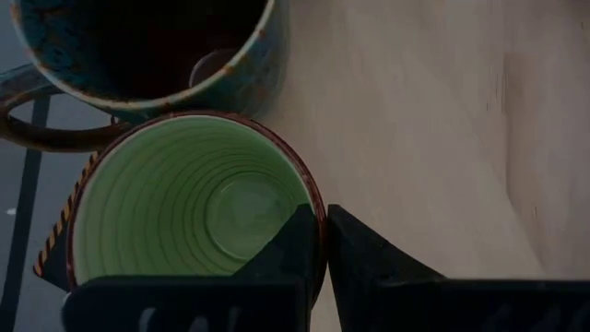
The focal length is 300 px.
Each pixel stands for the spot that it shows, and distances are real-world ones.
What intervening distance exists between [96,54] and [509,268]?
25.5cm

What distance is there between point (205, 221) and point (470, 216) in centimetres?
16.3

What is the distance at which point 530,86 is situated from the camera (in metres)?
0.344

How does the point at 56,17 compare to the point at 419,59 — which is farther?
the point at 419,59

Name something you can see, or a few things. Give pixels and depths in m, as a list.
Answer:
- pale green ribbed ceramic mug (188, 199): 0.132 m

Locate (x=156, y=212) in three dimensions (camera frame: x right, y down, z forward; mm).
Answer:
(-56, 17, 118)

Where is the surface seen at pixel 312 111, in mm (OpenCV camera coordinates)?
(10, -39, 204)

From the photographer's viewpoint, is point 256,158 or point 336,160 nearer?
point 256,158

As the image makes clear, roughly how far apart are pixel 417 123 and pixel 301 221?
145 millimetres

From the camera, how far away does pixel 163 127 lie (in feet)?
0.322

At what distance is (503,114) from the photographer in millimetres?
342

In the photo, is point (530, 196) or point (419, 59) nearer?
point (419, 59)

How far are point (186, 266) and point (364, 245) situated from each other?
0.290 ft

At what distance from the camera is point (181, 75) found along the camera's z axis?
19.3 cm

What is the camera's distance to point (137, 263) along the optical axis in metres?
0.108

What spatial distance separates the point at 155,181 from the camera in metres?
0.114

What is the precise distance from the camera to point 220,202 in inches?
5.73

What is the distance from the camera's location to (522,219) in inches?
12.89
